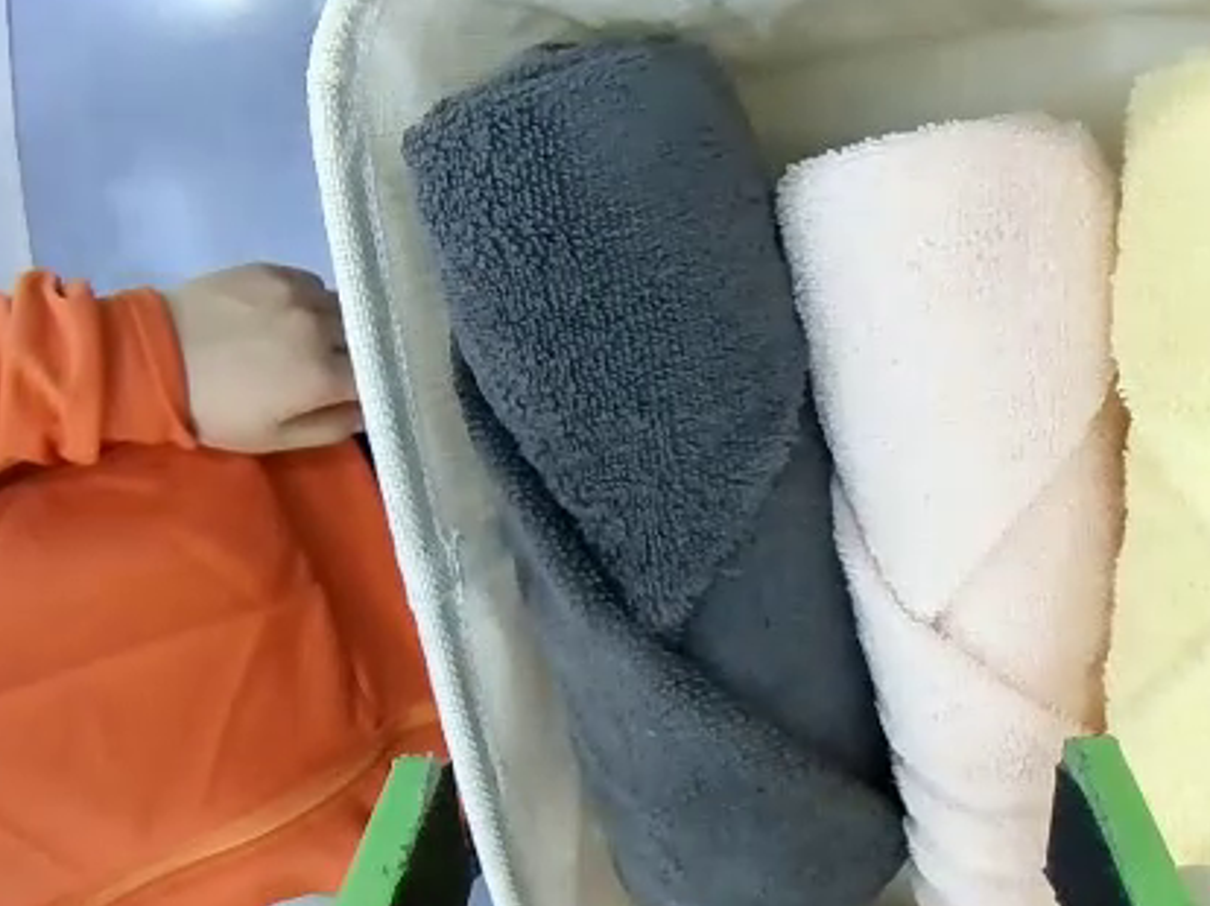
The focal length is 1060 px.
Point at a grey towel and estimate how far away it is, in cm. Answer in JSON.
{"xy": [591, 185], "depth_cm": 19.4}
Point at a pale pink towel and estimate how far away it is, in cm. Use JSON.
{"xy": [951, 244], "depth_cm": 19.2}
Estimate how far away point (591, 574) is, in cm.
22.0
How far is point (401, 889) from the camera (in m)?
0.11
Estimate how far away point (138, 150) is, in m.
1.82
